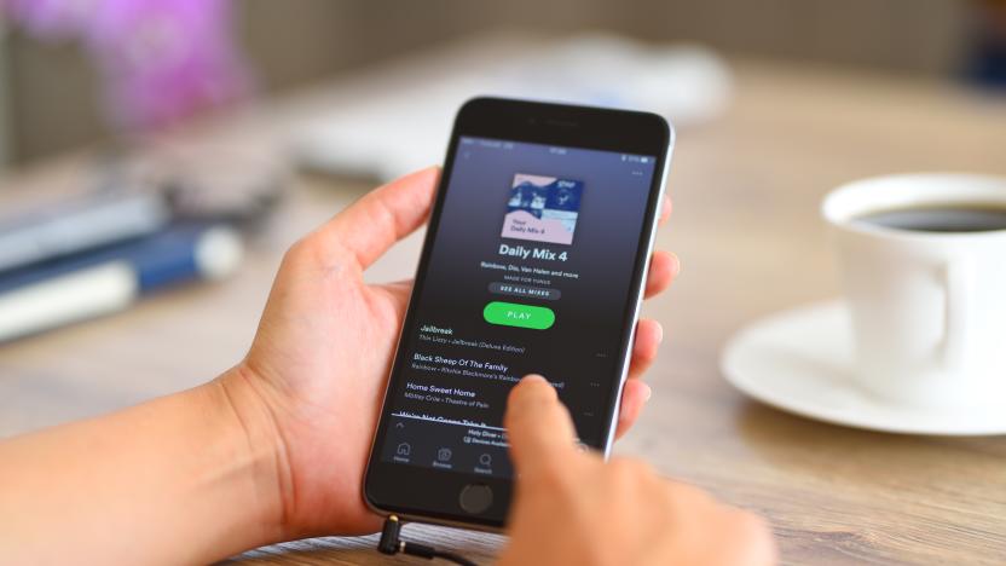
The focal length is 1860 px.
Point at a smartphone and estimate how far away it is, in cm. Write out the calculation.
Position in the image: (516, 298)
Edge pixels: (422, 519), (600, 109)
Size in the image = sqrt((600 - 422)^2 + (519 - 109)^2) = 447 px
Physical size ≈ 13.9 cm
Distance from the camera = focal length * physical size / size in the image = 1860 * 13.9 / 447 = 57.8 cm
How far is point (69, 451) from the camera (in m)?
0.54
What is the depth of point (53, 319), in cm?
73.8
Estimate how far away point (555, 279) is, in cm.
58.1
